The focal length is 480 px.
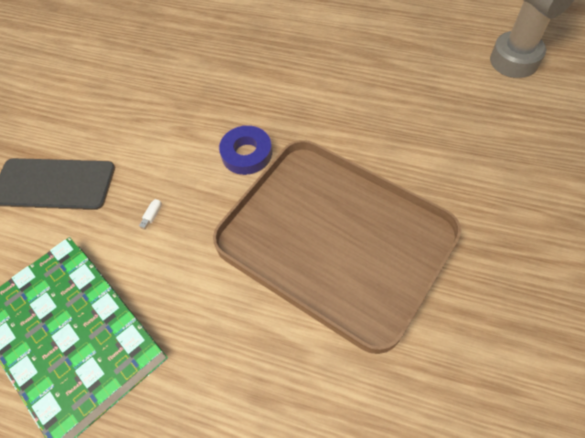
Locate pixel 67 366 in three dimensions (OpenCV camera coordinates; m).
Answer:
(-0.237, 0.155, 0.502)

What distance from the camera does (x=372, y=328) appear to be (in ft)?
1.740

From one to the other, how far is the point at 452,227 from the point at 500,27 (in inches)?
15.31

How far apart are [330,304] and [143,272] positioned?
23.0 cm

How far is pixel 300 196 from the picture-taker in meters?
0.621

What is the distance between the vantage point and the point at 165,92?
731 millimetres

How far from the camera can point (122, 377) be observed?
493 mm

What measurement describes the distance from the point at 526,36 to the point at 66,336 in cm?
69.9

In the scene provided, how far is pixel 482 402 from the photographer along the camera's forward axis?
0.489m

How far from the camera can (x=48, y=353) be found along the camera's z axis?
510mm

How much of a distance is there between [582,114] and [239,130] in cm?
48.1

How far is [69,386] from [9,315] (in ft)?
0.382

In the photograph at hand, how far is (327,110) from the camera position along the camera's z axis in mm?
696

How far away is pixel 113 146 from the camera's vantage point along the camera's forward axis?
683 millimetres

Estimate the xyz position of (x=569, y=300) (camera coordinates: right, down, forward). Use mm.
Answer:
(313, 92, 537)

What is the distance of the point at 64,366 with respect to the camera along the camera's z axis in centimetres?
50.2

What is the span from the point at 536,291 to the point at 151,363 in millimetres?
436

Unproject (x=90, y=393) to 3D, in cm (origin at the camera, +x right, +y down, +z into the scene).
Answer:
(-20.6, 17.8, 48.7)
